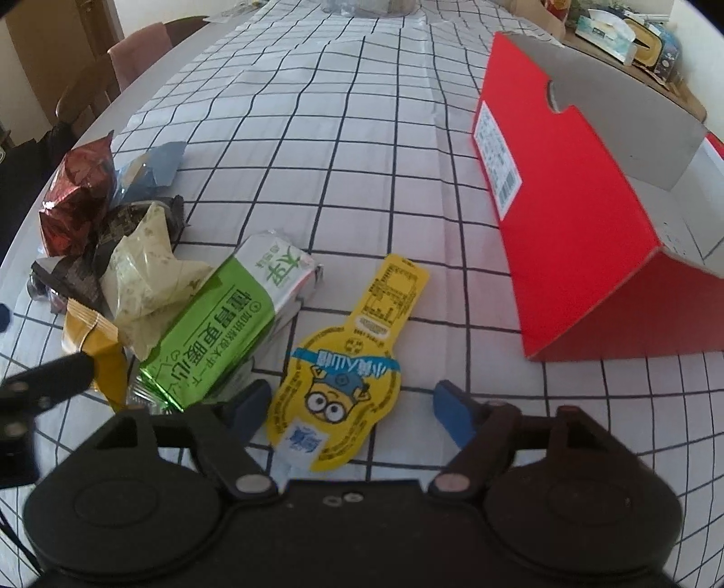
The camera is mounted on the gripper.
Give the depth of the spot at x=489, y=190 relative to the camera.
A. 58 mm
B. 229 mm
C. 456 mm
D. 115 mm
B
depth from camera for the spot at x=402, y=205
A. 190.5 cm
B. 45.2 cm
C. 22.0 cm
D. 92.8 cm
C
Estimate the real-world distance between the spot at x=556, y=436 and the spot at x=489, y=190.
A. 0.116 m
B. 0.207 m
B
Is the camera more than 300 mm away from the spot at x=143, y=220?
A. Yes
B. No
B
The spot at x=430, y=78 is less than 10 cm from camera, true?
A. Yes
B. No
B
